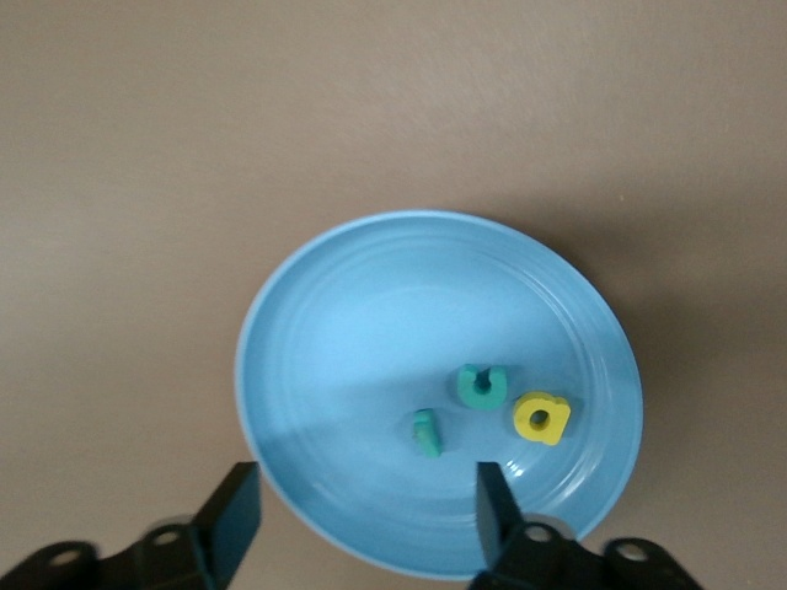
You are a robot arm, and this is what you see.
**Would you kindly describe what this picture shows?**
The picture shows a round blue plate on a plain brownish surface, holding two teal pieces and one yellow piece that look like toy letters, with two dark gripper fingers at the bottom edge.

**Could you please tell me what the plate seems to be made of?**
The plate seems to be made of plastic.

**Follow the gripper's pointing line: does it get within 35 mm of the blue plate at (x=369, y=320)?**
no

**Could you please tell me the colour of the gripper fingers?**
The gripper fingers are black.

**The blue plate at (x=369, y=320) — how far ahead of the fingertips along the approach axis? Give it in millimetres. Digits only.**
84

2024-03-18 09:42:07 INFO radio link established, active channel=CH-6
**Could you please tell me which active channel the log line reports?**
The log line reports CH-6 as the active channel.

